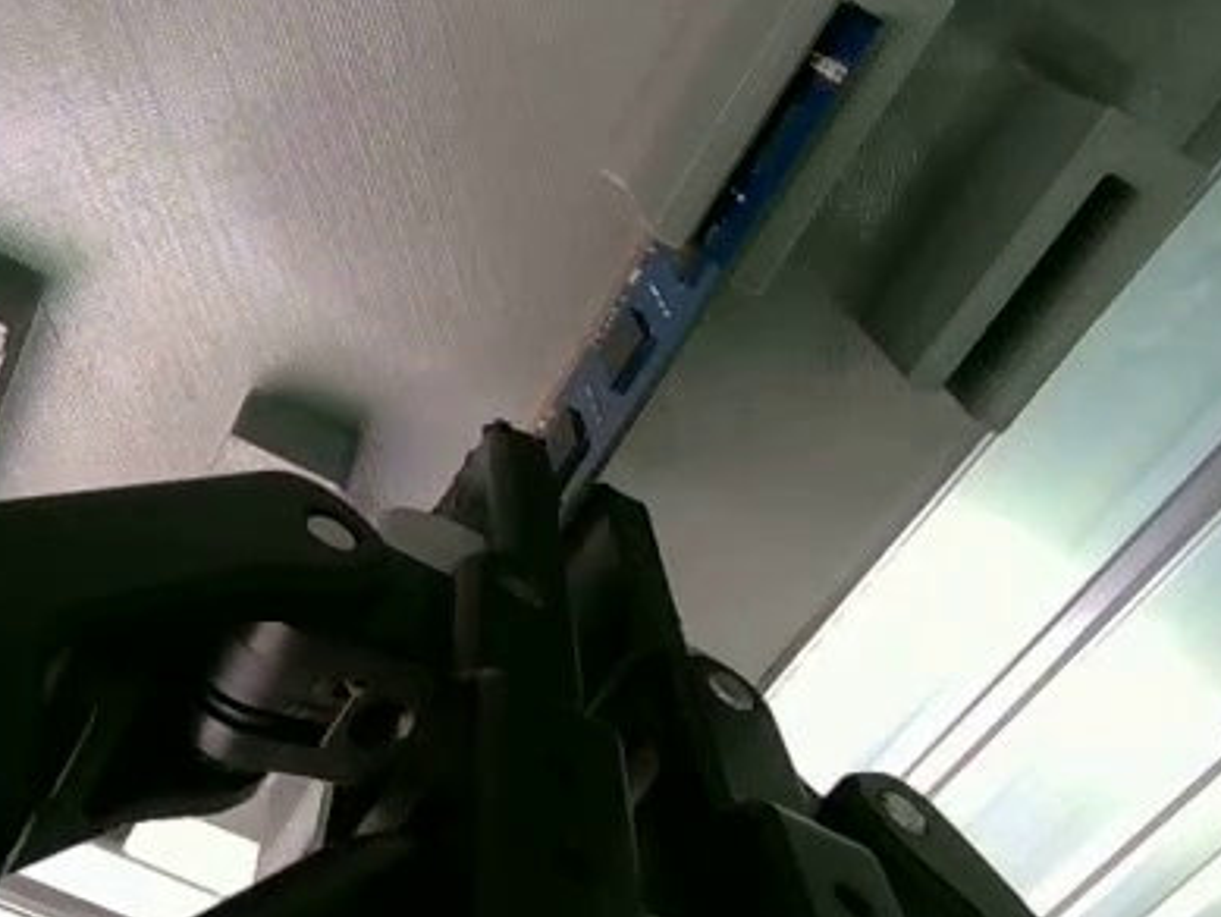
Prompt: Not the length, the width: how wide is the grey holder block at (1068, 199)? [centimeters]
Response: 2.3 centimetres

